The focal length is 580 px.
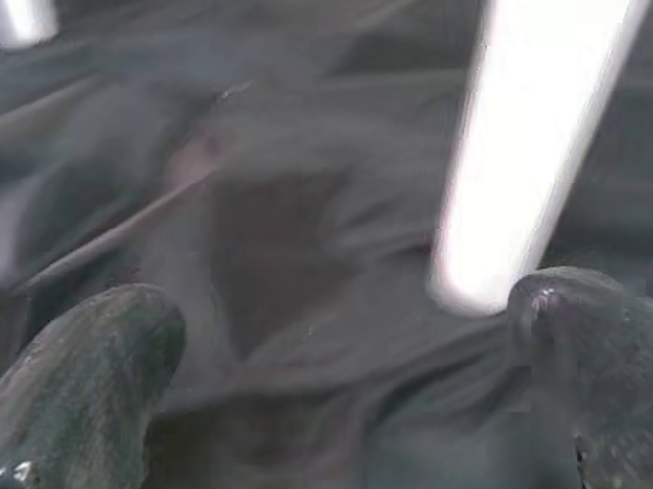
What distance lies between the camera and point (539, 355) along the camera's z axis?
93 millimetres

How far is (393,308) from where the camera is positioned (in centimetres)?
14.9

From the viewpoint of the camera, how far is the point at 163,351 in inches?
3.61

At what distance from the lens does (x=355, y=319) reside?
14.7 centimetres

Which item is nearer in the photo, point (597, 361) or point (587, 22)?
point (597, 361)

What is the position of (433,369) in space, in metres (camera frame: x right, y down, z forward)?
(0.025, 0.030, 0.139)

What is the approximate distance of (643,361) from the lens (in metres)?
0.070

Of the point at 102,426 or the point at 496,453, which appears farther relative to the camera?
the point at 496,453

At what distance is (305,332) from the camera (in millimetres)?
144

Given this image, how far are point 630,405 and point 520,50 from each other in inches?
3.16

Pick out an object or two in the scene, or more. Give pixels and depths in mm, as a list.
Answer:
- white leg (533, 123): 131 mm

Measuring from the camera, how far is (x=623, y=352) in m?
0.073

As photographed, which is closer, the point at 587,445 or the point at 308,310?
the point at 587,445

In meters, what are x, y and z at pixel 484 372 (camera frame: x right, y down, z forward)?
(0.037, 0.030, 0.139)

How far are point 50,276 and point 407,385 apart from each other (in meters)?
0.095

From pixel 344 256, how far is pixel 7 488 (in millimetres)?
111

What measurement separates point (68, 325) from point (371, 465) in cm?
8.0

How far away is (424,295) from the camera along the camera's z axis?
0.152 metres
